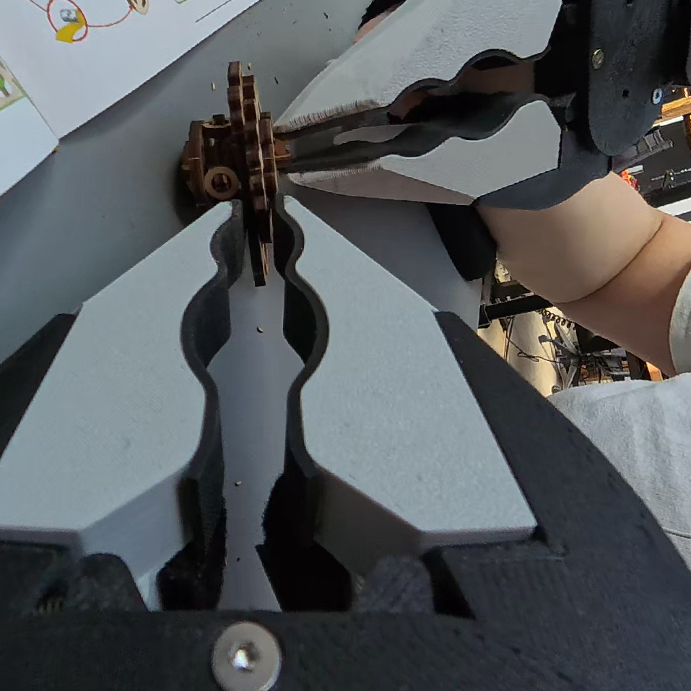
Prompt: How far is the spot at pixel x=442, y=494 located from the spot at pixel x=122, y=113 in millimeters? Digits only.
Response: 114

Prompt: Is the camera closer to the spot at pixel x=442, y=494 than to the spot at pixel x=141, y=29? (yes/no)
Response: Yes.

Prompt: Which is nearer to the camera, would you say: the spot at pixel x=122, y=113 or the spot at pixel x=184, y=336?
Response: spot at pixel x=184, y=336

